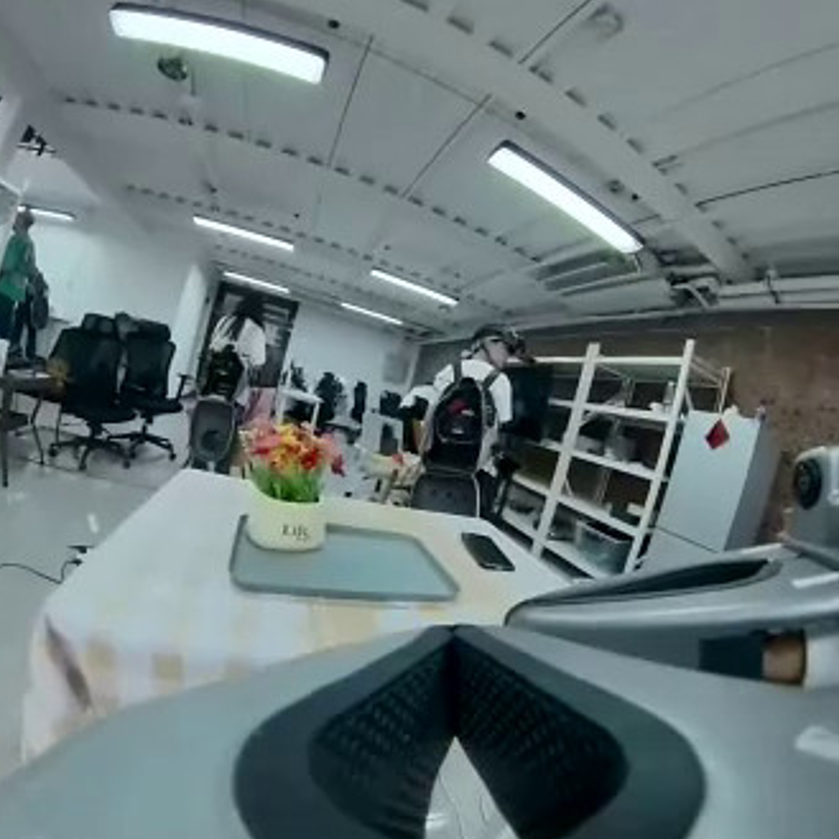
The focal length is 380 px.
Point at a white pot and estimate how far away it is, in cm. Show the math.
Position in the image: (289, 529)
Edges: (248, 516), (322, 516)
Span in pixels = 322 - 248 = 74 px
Physical span ≈ 11.4 cm
Distance from the camera = focal length × physical span / span in pixels = 380 × 11.4 / 74 = 58.5 cm
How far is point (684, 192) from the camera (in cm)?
204.8
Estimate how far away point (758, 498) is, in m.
2.126
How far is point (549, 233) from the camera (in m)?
3.223
